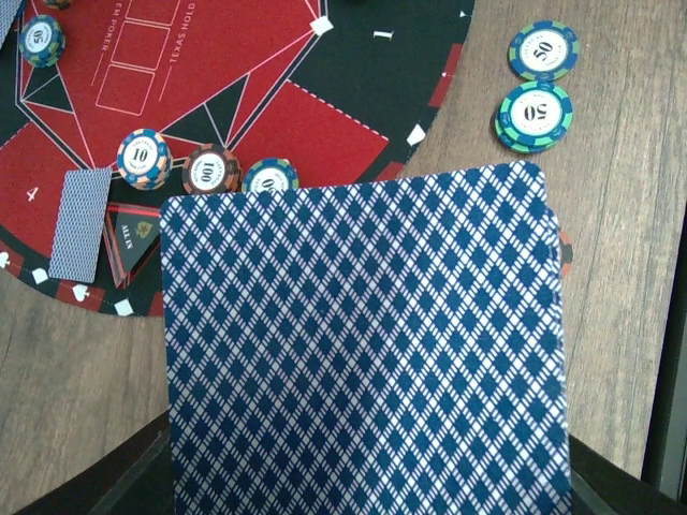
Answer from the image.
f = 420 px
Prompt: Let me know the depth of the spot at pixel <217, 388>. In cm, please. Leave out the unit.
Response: 6.6

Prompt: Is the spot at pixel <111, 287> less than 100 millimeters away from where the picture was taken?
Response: No.

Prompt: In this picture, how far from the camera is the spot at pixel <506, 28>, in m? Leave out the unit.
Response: 0.265

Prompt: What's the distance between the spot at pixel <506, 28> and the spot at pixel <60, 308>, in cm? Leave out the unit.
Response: 37.6

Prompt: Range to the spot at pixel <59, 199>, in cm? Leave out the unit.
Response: 33.1

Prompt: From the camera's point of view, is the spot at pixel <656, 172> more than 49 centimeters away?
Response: No.

